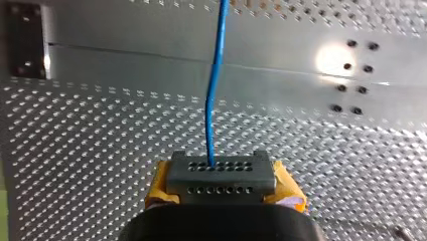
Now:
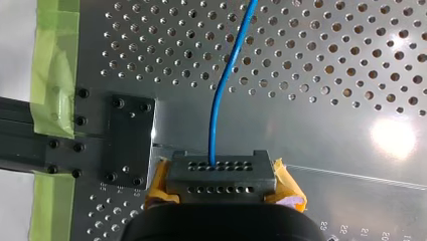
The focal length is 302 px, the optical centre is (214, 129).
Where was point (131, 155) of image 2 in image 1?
[30, 52]
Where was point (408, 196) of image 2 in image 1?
[234, 71]
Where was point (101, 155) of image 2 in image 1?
[7, 54]
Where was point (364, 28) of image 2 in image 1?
out of view
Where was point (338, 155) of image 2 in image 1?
[186, 44]
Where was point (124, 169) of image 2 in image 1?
[26, 63]
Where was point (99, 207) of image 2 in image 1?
[13, 96]
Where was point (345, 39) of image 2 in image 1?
out of view
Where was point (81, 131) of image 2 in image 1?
out of view
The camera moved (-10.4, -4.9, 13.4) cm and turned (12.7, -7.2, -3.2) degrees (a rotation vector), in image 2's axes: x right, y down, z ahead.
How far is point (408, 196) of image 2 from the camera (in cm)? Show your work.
Match in image 1: (234, 71)
Lens distortion: small
With the camera's turn undone = (234, 71) rotated by (-12.7, 7.2, 3.2) degrees = (273, 141)
Parallax in x = 273 − 408 = -135 px
Pixels from centre = 273 − 214 = 59 px
Depth = (focal length × move right − pixels from centre × move ahead) ÷ parallax = (302 × (-10.4) − 59 × 13.4) ÷ (-135) = (-3140.8 − 790.6) ÷ (-135) = -3931.4 ÷ (-135) = 29.1 cm
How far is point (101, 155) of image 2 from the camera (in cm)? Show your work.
Match in image 1: (7, 54)
Lens distortion: small
With the camera's turn undone = (7, 54) rotated by (-12.7, 7.2, 3.2) degrees = (66, 116)
Parallax in y = 116 − 155 = -39 px
Pixels from centre = 116 − 129 = -13 px
Depth = (focal length × move down − pixels from centre × move ahead) ÷ parallax = (302 × (-4.9) − (-13) × 13.4) ÷ (-39) = (-1479.8 − (-174.2)) ÷ (-39) = -1305.6 ÷ (-39) = 33.5 cm
